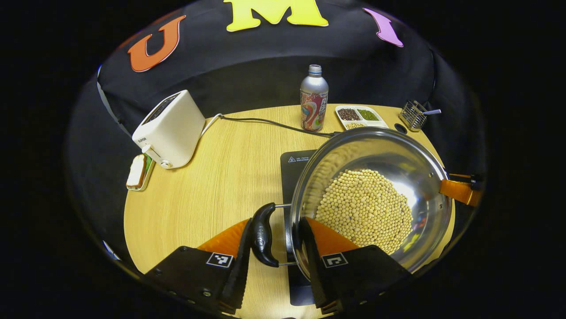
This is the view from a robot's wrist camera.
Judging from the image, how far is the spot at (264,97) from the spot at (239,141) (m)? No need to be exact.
0.24 meters
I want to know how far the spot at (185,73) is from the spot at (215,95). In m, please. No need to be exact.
0.16 meters
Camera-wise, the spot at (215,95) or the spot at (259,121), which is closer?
The spot at (259,121)
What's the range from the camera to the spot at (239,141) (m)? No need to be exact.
0.29 meters
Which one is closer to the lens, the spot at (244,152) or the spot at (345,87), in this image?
The spot at (244,152)
